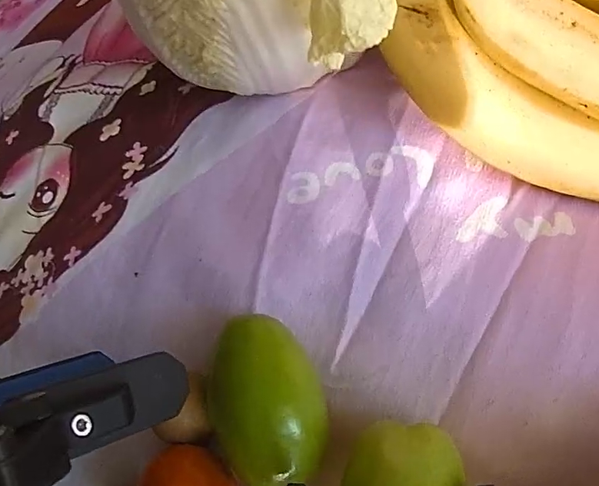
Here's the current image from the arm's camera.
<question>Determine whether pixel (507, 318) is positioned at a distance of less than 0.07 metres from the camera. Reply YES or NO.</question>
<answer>NO.</answer>
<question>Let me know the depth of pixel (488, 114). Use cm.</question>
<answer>15.5</answer>
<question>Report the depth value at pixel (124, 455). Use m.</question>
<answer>0.159</answer>
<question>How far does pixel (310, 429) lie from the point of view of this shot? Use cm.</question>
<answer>12.7</answer>
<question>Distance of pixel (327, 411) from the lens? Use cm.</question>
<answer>14.6</answer>
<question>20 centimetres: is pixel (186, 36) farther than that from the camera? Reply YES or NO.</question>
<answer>NO.</answer>
